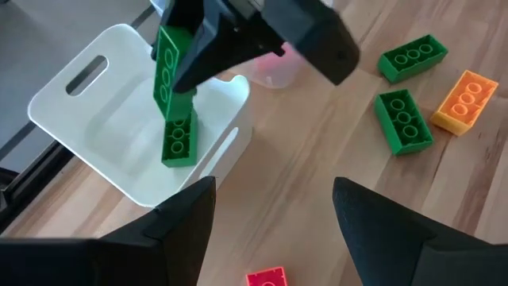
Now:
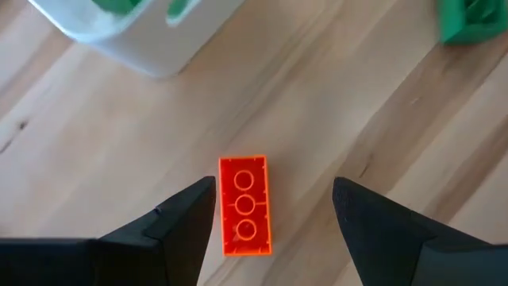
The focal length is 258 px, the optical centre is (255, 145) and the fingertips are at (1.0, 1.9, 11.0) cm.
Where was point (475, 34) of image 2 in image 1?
[414, 147]
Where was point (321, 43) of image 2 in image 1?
[308, 167]
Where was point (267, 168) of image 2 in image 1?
[285, 276]
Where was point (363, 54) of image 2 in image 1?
[341, 170]
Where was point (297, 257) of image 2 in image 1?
out of view
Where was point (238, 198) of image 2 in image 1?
out of view
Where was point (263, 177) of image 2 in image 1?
[283, 285]
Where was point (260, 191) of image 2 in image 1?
out of view
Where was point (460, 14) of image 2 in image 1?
[398, 137]
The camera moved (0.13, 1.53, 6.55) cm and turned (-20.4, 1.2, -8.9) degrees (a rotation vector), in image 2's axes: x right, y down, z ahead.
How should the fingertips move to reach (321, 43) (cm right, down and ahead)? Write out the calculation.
In image 1: (308, 167)
Lens distortion: small
Corrected for the turn = (308, 167) rotated by (20.4, -1.2, 8.9) degrees = (307, 82)
Disparity in y = 82 − 43 = 39 px
Pixels from centre = 82 − 145 = -63 px
Depth = (focal length × move down − pixels from centre × move ahead) ÷ disparity = (258 × 1.53 − (-63) × 6.55) ÷ 39 = (394.74 − (-412.65)) ÷ 39 = 807.39 ÷ 39 = 20.7 cm
Right of the camera = (x − centre x) × depth ÷ focal length = (321 − 255) × 20.7 ÷ 258 = 5.3 cm
Down from the camera = (y − centre y) × depth ÷ focal length = (43 − 145) × 20.7 ÷ 258 = -8.2 cm
Offset = (right, down, depth) − fingertips = (5.3, -8.2, 20.7) − (1.0, 1.9, 11.0) = (4.3, -10.1, 9.7) cm
Is that point where the fingertips would close? no
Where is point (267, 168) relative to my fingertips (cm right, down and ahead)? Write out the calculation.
In image 1: (285, 276)
Lens distortion: small
Corrected for the turn = (285, 276) rotated by (20.4, -1.2, 8.9) degrees = (265, 177)
Disparity in y = 177 − 168 = 9 px, too small to triangulate
Depth ≈ 17.2 cm
Right of the camera = (x − centre x) × depth ÷ focal length = (267 − 255) × 17.2 ÷ 258 = 0.8 cm
Down from the camera = (y − centre y) × depth ÷ focal length = (168 − 145) × 17.2 ÷ 258 = 1.5 cm
Offset = (right, down, depth) − fingertips = (0.8, 1.5, 17.2) − (1.0, 1.9, 11.0) = (-0.2, -0.4, 6.2) cm
Is that point where the fingertips would close? no
